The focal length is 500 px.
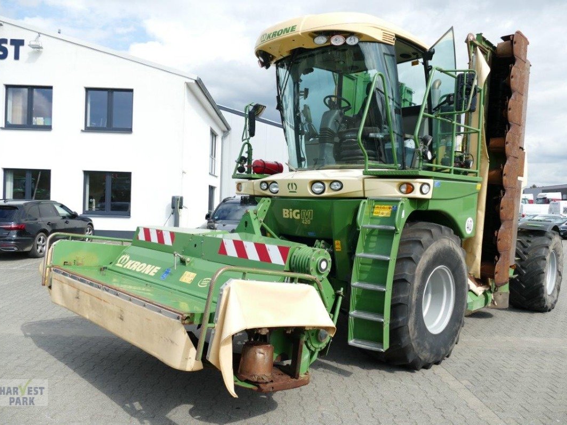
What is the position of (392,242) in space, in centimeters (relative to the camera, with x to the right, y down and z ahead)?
(91, 25, 411)

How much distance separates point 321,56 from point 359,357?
10.1 ft

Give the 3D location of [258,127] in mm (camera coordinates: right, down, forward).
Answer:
(-1330, -4557, 26583)

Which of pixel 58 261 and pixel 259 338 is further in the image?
pixel 58 261

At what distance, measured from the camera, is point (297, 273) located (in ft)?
12.3

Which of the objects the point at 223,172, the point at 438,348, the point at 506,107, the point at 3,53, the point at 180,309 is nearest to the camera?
the point at 180,309

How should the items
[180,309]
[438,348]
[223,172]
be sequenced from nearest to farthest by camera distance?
[180,309], [438,348], [223,172]

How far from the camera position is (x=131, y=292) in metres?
3.83

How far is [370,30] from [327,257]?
2257 millimetres

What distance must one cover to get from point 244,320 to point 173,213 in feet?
46.4

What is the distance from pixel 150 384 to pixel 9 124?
51.6 feet

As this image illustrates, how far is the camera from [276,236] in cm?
555

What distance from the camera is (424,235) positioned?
14.6ft

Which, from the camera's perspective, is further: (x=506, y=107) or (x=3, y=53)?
(x=3, y=53)

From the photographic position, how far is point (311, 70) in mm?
5292

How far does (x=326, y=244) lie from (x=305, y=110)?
1.54 metres

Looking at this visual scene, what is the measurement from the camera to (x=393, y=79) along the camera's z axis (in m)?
4.98

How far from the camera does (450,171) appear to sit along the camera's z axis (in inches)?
196

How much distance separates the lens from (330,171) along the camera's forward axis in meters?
5.19

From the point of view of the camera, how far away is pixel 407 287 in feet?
13.6

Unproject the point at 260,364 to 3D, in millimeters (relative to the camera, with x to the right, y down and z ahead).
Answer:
(-154, 1009, 3297)

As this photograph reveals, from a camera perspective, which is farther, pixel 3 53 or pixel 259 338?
pixel 3 53

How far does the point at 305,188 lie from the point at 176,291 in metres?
1.61
